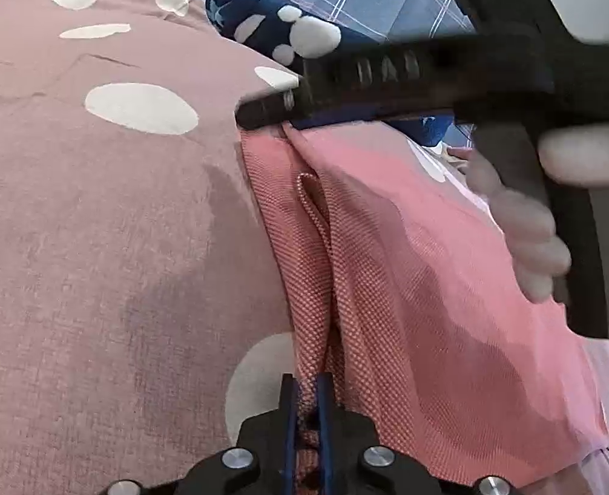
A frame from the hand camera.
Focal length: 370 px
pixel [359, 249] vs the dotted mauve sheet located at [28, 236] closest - the dotted mauve sheet located at [28, 236]
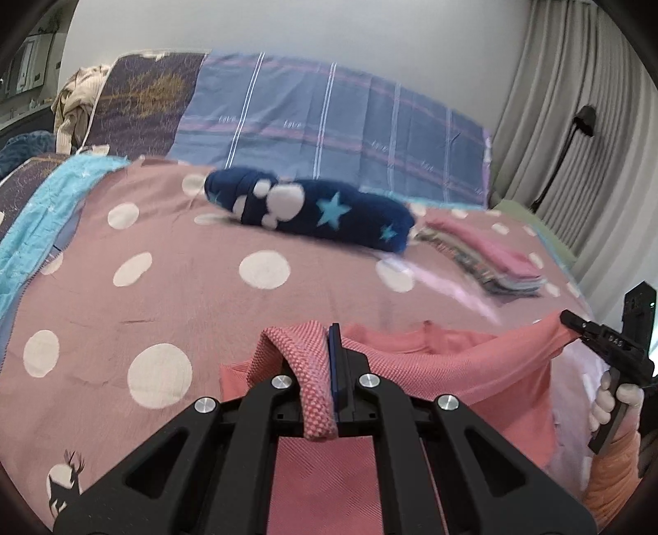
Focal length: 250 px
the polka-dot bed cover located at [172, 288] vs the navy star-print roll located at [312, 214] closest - the polka-dot bed cover
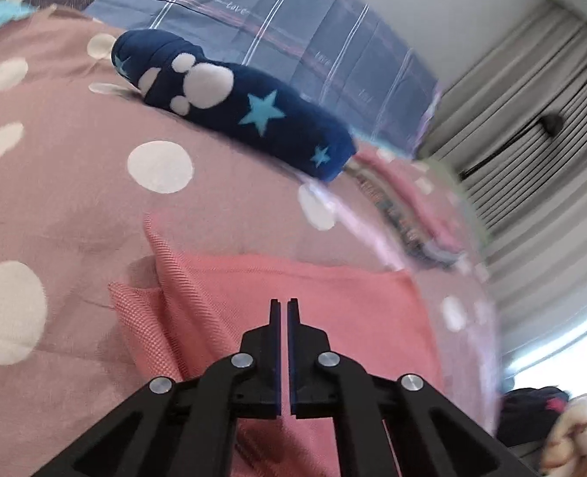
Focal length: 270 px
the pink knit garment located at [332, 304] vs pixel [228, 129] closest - the pink knit garment located at [332, 304]
